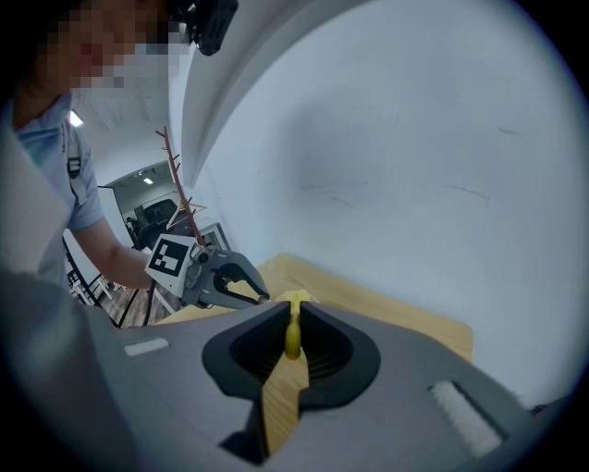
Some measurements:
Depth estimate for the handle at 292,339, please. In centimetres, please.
8.5
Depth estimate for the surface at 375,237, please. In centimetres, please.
25.6
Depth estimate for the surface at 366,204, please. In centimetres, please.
24.3
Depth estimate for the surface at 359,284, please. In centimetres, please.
32.6
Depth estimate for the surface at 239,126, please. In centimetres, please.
42.2
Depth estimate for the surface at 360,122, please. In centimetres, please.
18.1
